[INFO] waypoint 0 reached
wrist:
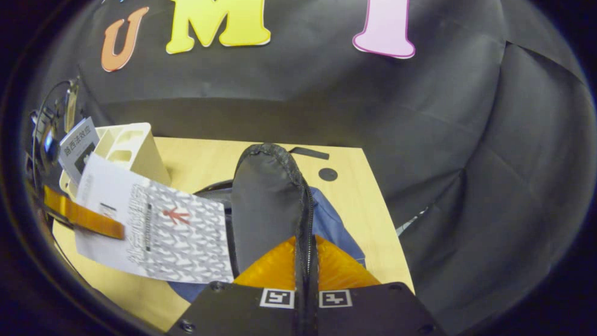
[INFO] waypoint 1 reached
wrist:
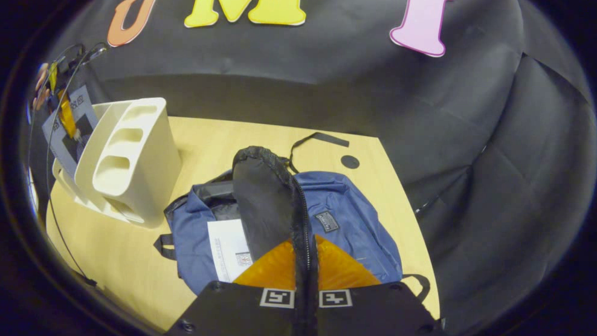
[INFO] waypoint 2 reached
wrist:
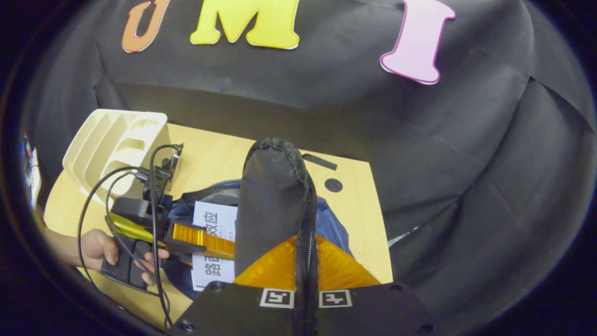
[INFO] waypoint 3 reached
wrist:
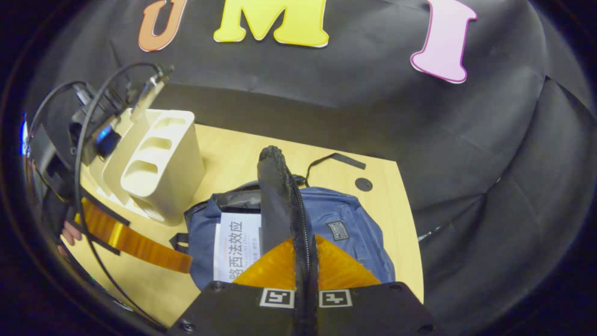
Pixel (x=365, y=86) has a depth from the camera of 47.4 centimeters.
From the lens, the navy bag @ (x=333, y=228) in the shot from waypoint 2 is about 41.4 centimeters away.
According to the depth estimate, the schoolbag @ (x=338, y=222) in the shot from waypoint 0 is 37.0 centimeters from the camera.
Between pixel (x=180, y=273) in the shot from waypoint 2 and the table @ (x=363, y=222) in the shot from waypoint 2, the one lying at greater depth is the table @ (x=363, y=222) in the shot from waypoint 2.
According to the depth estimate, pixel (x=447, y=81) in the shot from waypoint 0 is 41.5 centimeters from the camera.
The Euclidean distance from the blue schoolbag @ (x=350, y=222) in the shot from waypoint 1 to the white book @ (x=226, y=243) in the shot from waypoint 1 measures 23.1 centimeters.
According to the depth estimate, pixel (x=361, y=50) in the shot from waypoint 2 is 39.8 centimeters from the camera.
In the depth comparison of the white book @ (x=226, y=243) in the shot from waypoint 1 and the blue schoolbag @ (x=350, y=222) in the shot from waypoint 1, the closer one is the white book.
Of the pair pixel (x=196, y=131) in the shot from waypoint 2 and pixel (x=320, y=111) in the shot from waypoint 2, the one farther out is pixel (x=196, y=131) in the shot from waypoint 2.
